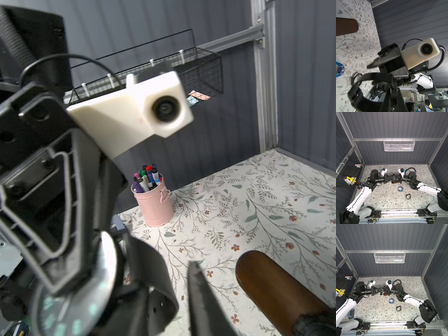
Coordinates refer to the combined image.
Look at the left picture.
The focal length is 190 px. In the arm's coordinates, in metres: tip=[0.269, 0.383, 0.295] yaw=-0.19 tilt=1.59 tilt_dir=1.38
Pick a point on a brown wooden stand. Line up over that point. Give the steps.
Brown wooden stand: pixel (275, 288)
Going straight down, the gripper lands at: (171, 272)
Offset right in the image ≈ 0.080 m
Offset up in the image ≈ 0.061 m (measured parallel to the ground, though from here the point appears below the landing spot)
Image right, in the arm's axes = (cos(yaw), sin(yaw)) = (cos(-0.19), sin(-0.19)) = (0.982, -0.189)
Image up, in the arm's axes = (-sin(yaw), cos(yaw)) = (0.189, 0.982)
Move = offset right * image right + offset up * image up = 0.080 * (0.982, -0.189) + 0.061 * (0.189, 0.982) = (0.090, 0.045) m
Goal = tip + move = (0.269, 0.383) + (0.090, 0.045) = (0.359, 0.428) m
Length of the move = sqrt(0.090^2 + 0.045^2) = 0.101 m
Lined up to begin with (within 0.02 m)? 0.101 >= 0.02, so no
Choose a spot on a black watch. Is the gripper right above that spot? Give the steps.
Black watch: pixel (72, 290)
Going straight down, the gripper lands at: (171, 272)
Offset right in the image ≈ -0.033 m
Offset up in the image ≈ -0.020 m
Image right, in the arm's axes = (cos(yaw), sin(yaw)) = (cos(-0.19), sin(-0.19)) = (0.982, -0.189)
Image up, in the arm's axes = (-sin(yaw), cos(yaw)) = (0.189, 0.982)
Move = offset right * image right + offset up * image up = -0.033 * (0.982, -0.189) + (-0.020) * (0.189, 0.982) = (-0.036, -0.013) m
Goal = tip + move = (0.269, 0.383) + (-0.036, -0.013) = (0.233, 0.370) m
Length of the move = sqrt((-0.036)^2 + (-0.013)^2) = 0.038 m
Lined up (within 0.02 m)? 0.038 >= 0.02, so no
